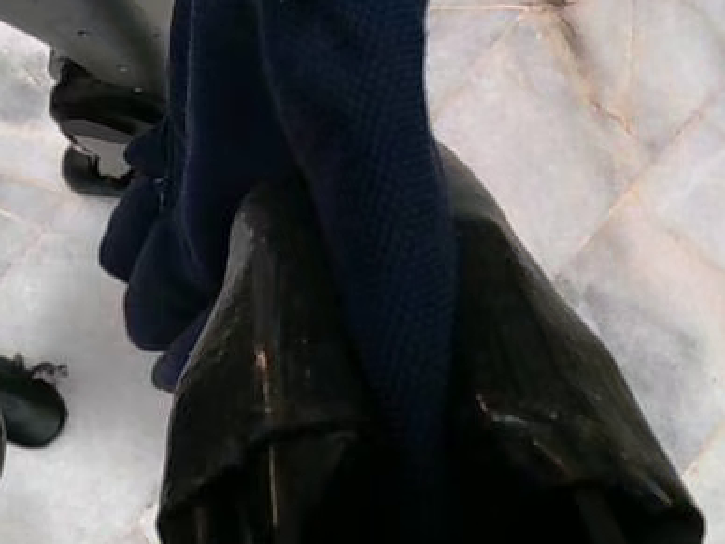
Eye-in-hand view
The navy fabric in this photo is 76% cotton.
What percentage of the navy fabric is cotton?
The navy fabric is 76% cotton.

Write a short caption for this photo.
Dark blue fabric hangs over a pale, marble-look tiled floor, seen from just above a black gripper.

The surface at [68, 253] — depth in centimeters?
About 72.9 cm.

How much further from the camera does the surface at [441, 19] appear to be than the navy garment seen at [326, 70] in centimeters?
About 79.6 cm.

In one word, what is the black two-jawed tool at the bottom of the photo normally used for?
Gripping

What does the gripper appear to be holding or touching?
It appears to be holding a piece of navy blue fabric between its black jaws.

